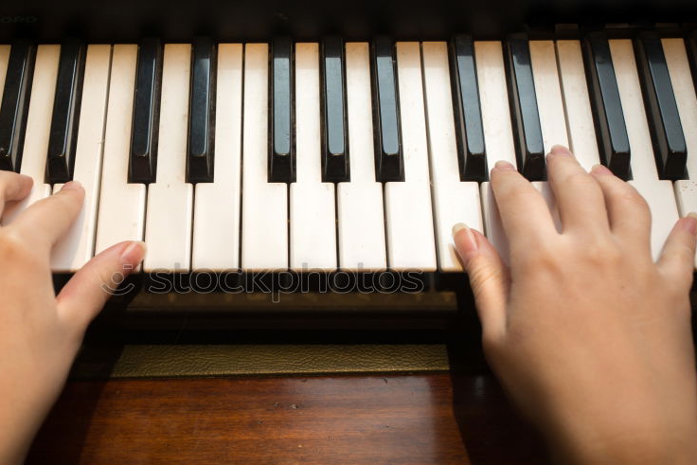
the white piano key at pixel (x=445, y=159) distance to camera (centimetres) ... 35.3
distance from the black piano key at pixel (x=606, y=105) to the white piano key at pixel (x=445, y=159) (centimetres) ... 8.5
